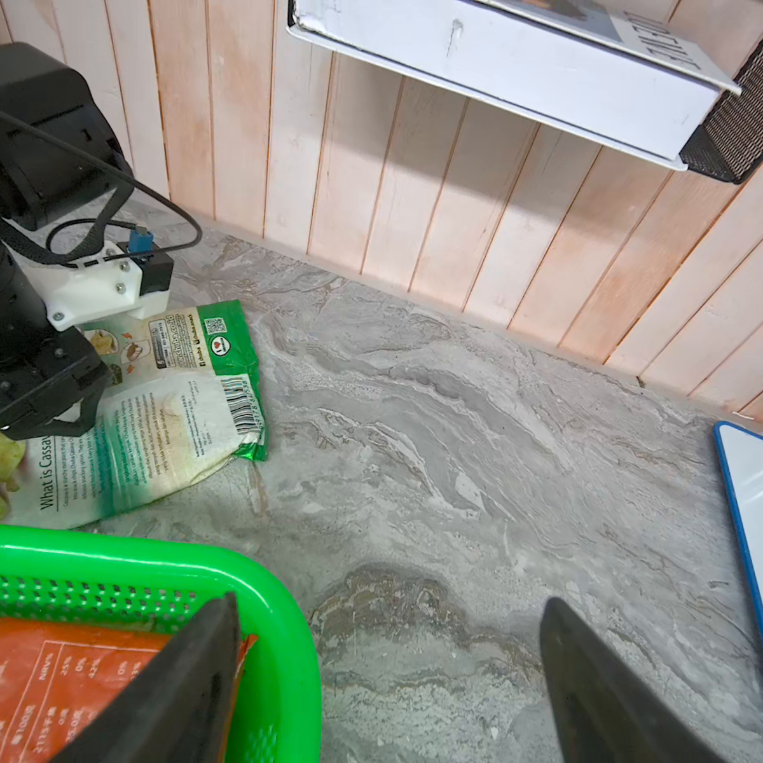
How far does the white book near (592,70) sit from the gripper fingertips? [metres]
~0.299 metres

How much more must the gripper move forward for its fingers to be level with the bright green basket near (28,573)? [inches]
~3.2 inches

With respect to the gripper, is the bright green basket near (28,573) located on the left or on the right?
left

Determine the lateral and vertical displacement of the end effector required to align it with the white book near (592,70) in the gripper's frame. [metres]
right: 0.120 metres, then up: 0.127 metres

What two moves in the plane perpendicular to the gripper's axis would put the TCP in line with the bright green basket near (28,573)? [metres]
left: 0.176 metres, then down: 0.085 metres

